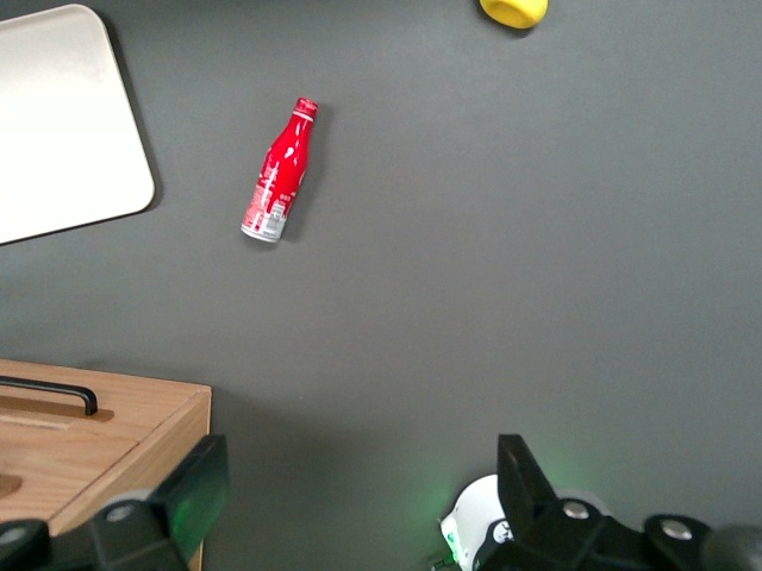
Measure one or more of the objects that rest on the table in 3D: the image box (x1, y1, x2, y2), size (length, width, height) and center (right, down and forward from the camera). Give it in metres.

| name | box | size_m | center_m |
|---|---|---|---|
| red bottle | [242, 98, 318, 243] | [0.187, 0.051, 0.046] | [-0.125, -0.151, 0.603] |

